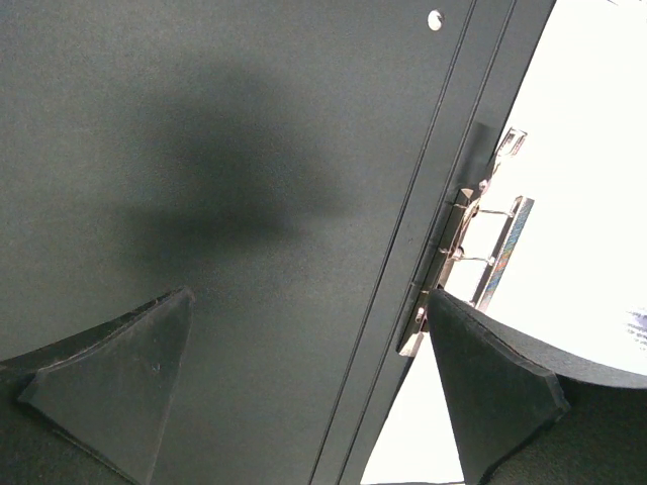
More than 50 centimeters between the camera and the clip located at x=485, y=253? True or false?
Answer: False
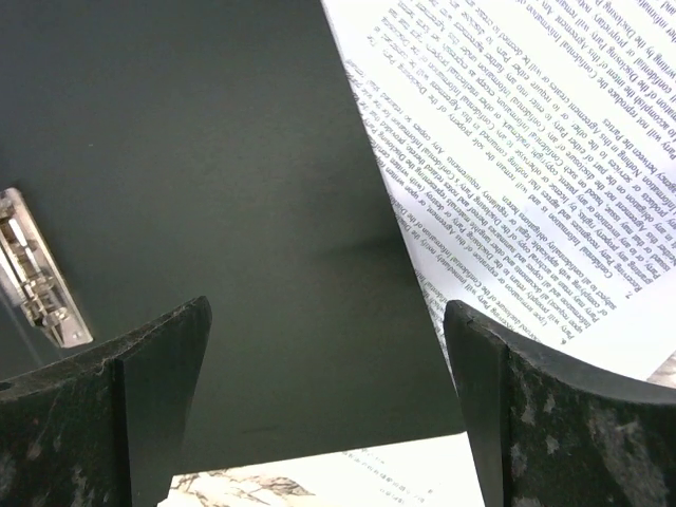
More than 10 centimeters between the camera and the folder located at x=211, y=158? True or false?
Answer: True
